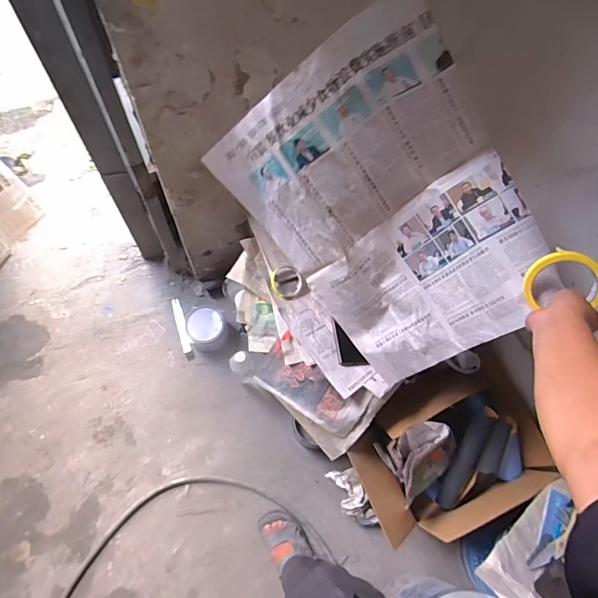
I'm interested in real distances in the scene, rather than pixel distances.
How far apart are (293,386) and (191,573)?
664mm

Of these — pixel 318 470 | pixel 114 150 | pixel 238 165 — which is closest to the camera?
pixel 238 165

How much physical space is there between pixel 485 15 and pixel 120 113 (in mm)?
796

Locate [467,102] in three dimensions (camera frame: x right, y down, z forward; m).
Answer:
(0.380, -0.444, 0.897)

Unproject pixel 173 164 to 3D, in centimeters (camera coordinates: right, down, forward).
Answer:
(-30.3, -32.3, 95.4)

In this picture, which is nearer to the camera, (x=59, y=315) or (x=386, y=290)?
(x=386, y=290)

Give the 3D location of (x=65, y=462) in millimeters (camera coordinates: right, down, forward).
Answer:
(-733, 514, 1246)

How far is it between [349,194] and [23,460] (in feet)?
4.28

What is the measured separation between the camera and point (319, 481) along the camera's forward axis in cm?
124.6

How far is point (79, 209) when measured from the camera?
176.3 cm

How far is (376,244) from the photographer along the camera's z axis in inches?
27.65

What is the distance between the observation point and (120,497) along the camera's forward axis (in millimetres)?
1213

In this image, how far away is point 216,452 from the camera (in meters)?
1.27

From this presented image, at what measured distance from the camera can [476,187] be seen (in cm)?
63.5

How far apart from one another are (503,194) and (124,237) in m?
1.48

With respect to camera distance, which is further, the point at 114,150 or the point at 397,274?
the point at 114,150

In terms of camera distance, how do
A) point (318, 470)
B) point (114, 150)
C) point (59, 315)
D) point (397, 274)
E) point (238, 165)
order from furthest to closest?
point (59, 315) → point (318, 470) → point (114, 150) → point (397, 274) → point (238, 165)

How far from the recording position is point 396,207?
2.239 feet

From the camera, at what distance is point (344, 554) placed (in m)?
1.18

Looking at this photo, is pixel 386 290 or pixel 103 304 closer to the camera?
pixel 386 290

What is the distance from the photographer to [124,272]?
1528 millimetres

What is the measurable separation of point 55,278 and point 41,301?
0.10 meters

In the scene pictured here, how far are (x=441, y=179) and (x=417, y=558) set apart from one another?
1.12 metres
